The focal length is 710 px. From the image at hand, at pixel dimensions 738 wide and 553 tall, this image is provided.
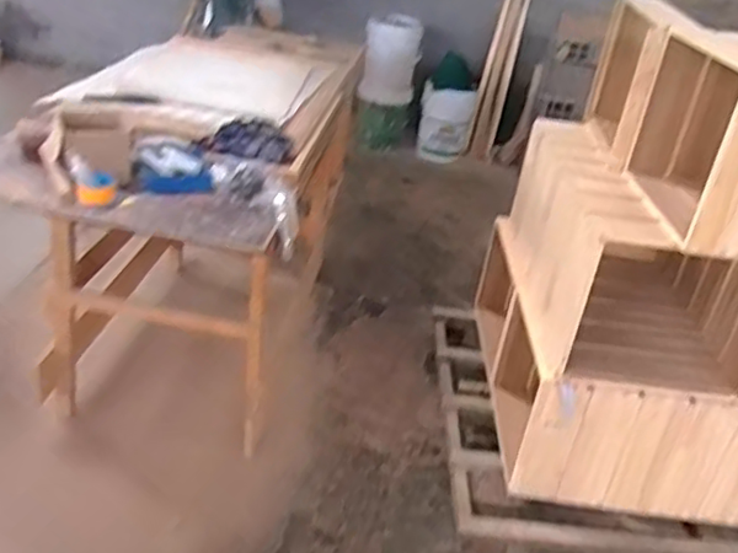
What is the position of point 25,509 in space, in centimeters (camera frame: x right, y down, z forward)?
(-76.1, 51.6, 156.3)

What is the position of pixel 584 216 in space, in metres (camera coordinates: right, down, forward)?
(0.456, -0.126, 1.521)

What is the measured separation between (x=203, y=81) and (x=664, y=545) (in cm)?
173.7

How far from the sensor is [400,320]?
2.49 m

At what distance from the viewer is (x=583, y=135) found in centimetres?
184.4

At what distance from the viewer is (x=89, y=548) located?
5.075 feet

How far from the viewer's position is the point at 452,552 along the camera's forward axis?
1737 millimetres

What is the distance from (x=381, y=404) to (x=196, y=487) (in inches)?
24.59

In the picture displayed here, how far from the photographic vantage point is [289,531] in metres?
1.73

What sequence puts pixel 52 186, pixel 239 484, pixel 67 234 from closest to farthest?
pixel 52 186
pixel 67 234
pixel 239 484

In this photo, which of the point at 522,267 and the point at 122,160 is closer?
the point at 122,160

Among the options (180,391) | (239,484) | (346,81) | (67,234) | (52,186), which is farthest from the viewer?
(346,81)

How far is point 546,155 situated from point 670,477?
875 mm

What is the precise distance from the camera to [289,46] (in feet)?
9.14

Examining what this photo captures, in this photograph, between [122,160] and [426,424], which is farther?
[426,424]

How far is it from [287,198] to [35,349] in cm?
86.4

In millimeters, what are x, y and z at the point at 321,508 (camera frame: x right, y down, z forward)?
(-120, 585, 1798)

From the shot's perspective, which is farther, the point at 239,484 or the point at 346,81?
the point at 346,81

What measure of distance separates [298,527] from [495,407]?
2.146ft

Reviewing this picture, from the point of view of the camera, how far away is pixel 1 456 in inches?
64.59

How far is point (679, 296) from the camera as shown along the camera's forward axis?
6.365ft

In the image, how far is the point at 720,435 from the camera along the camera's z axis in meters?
1.64

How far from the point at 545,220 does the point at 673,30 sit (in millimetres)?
530
